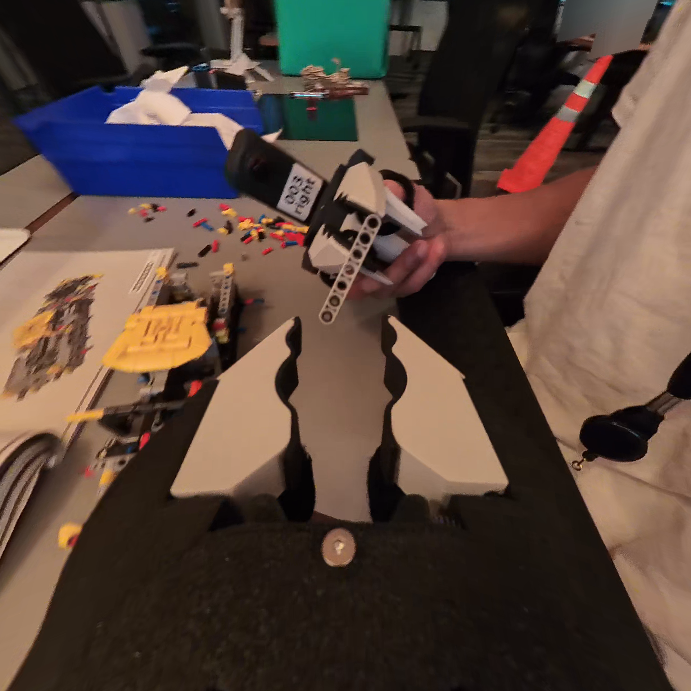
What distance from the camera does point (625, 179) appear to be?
0.228 m

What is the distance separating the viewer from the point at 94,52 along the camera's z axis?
106.1 centimetres

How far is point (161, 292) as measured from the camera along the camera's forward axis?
27.7 cm

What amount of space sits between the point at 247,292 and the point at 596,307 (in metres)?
0.337

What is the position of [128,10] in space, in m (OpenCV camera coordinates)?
(-2.599, -4.017, 3.474)

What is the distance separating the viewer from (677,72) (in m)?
0.205

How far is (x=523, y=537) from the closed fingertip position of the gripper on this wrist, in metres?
0.115

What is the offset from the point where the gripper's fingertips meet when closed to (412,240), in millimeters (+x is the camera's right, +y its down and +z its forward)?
(58, -77, 100)

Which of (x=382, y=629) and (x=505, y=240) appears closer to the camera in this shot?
(x=382, y=629)

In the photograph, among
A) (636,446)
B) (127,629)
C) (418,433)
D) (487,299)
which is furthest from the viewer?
(487,299)

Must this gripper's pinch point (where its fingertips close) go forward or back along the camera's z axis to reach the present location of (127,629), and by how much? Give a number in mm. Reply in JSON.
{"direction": "back", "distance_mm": 112}

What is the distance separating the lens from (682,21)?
0.203 metres

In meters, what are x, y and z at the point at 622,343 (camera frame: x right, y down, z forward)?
(0.208, -0.001, 0.218)

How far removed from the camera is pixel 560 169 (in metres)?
2.428

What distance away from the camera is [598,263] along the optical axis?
0.239 m

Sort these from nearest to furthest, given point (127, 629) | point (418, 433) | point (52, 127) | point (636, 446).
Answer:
point (127, 629)
point (418, 433)
point (636, 446)
point (52, 127)

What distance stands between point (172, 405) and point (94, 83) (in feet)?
3.840

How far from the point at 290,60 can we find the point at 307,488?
1471mm

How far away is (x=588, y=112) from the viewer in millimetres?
2914

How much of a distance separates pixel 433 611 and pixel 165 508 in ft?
0.171

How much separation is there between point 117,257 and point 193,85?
994mm

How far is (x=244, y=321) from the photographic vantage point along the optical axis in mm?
309

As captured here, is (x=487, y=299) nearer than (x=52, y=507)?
No

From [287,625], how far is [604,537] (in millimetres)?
253

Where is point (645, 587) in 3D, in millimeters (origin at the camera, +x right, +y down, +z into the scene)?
(172, 139, 167)

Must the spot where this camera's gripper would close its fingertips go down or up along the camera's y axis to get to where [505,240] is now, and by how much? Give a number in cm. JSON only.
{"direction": "up", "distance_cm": 10.0}

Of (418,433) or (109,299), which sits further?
(109,299)
